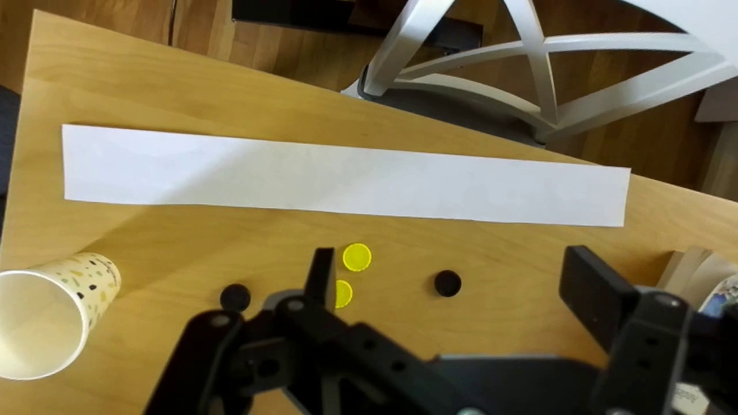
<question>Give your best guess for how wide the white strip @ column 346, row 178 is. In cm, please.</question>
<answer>7.3 cm</answer>
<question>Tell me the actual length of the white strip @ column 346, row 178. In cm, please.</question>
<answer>63.6 cm</answer>
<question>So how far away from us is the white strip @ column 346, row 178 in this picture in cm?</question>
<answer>46.9 cm</answer>
